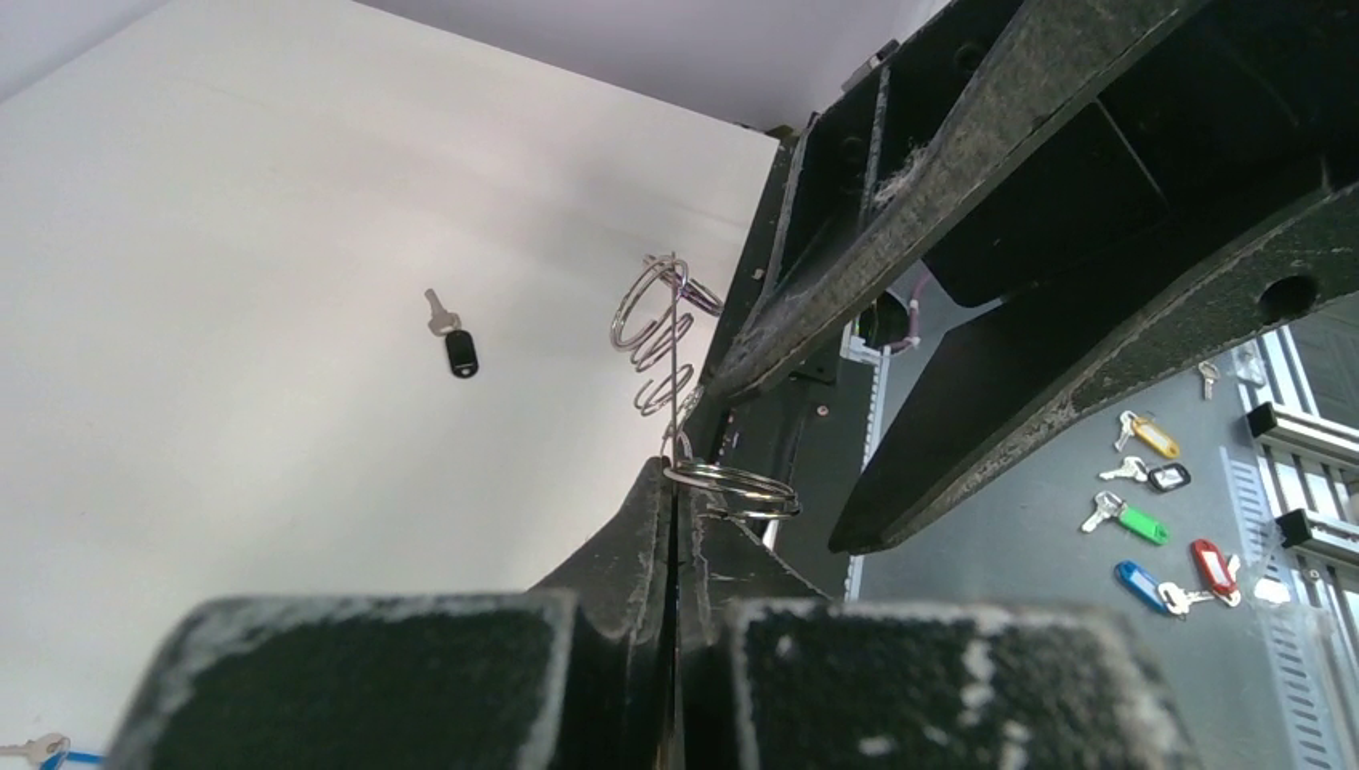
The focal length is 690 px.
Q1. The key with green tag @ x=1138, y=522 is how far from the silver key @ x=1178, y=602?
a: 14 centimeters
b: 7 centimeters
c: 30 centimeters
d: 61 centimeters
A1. b

